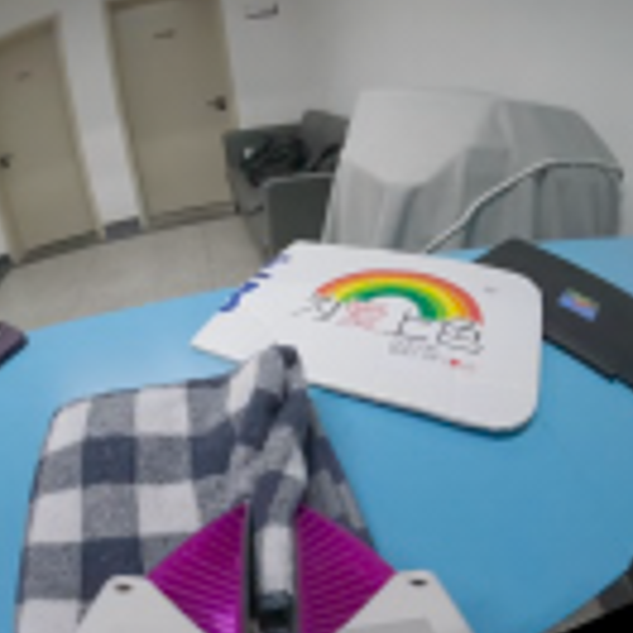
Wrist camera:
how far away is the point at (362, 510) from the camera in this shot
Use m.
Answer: around 0.224 m
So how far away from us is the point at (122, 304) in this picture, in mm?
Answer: around 2270 mm
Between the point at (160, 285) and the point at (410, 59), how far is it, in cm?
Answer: around 192.4 cm
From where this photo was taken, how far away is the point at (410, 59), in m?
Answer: around 1.757 m
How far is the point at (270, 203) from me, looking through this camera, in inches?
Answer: around 64.1 in
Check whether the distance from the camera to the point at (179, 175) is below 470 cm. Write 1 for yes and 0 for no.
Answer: 1
